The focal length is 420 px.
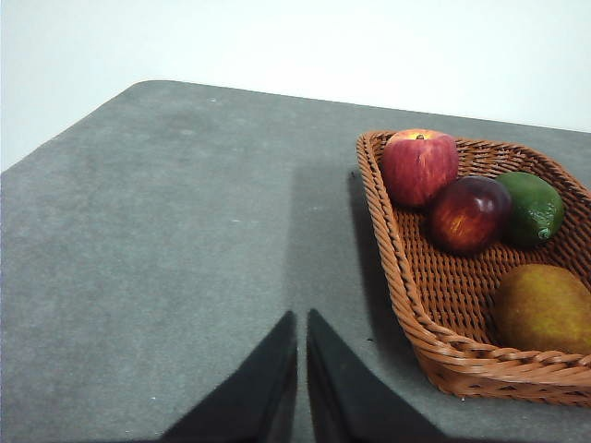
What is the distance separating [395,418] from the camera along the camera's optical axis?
72 millimetres

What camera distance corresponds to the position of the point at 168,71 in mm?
687

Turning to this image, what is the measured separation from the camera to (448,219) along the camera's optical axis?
327 mm

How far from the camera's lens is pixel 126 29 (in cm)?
64.9

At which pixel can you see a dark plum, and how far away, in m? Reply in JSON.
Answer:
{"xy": [466, 215], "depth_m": 0.319}

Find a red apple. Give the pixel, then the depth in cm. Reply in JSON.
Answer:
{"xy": [420, 166], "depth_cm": 36.1}

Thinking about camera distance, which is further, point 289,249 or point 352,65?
point 352,65

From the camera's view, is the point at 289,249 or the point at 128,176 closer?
the point at 289,249

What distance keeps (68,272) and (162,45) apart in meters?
0.491

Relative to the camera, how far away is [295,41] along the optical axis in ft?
2.186

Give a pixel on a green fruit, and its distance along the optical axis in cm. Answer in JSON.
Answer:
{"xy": [531, 209], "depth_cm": 33.9}

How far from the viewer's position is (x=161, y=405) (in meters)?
0.217

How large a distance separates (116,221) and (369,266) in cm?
21.2

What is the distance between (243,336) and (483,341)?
15.3cm

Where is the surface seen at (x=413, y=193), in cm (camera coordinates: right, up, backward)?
(9.9, 2.5, -37.3)

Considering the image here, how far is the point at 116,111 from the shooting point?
56.5 cm

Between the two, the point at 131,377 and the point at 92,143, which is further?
the point at 92,143

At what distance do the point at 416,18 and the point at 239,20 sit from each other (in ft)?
0.889

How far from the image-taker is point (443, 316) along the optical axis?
28.5 cm

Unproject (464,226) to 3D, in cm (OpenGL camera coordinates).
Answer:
(12.4, -0.4, -32.1)
